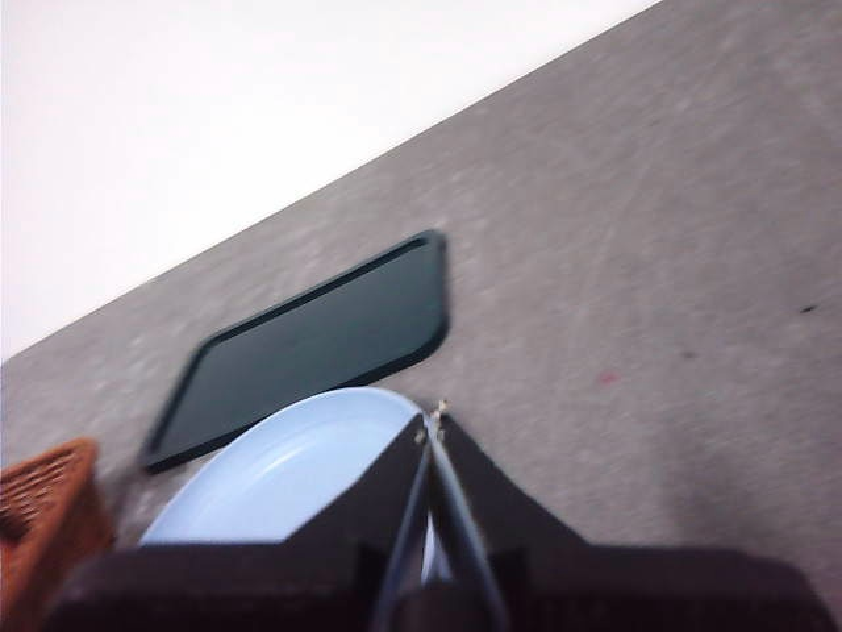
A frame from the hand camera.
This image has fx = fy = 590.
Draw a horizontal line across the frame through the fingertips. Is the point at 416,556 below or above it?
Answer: Below
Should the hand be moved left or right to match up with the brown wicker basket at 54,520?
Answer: Left
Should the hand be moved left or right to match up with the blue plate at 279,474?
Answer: Left
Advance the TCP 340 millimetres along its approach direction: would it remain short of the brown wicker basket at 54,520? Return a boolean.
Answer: False
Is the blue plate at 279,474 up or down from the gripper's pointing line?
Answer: Down
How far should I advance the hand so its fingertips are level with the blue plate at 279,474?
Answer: 20.1 centimetres
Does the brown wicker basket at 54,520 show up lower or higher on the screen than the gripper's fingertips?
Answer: Lower
